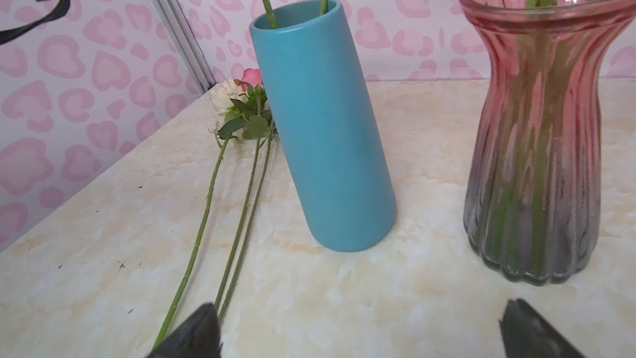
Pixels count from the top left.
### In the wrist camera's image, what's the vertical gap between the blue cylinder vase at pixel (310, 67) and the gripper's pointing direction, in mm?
27 up

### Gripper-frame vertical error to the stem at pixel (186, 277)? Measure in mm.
190 down

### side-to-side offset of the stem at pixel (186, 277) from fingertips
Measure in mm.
181 to the left

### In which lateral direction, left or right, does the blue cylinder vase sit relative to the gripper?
left

